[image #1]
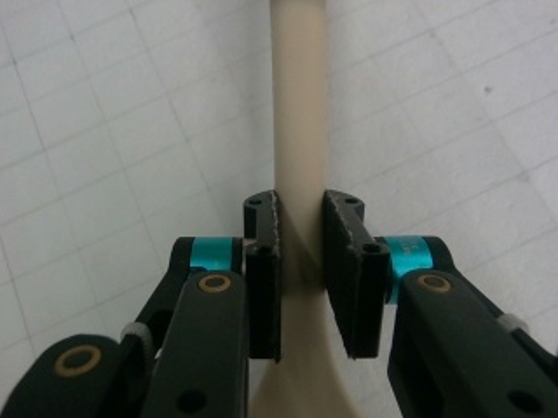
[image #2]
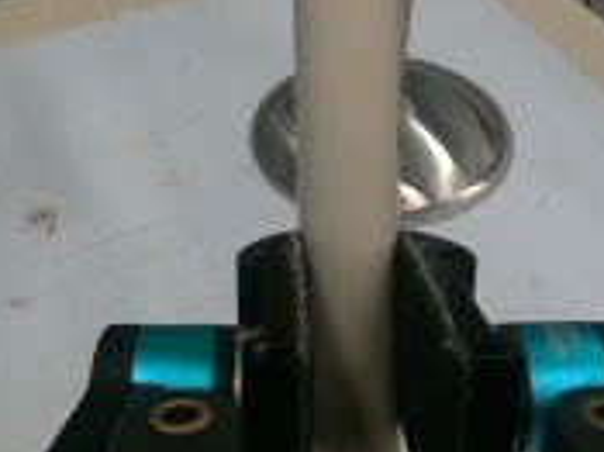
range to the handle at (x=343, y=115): 4 in.
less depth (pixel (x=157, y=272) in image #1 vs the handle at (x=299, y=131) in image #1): The handle at (x=299, y=131) in image #1.
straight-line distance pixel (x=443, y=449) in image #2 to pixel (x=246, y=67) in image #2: 17 in.
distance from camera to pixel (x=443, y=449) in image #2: 3 in.
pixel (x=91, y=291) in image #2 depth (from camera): 14 in.
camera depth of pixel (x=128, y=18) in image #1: 5 in.
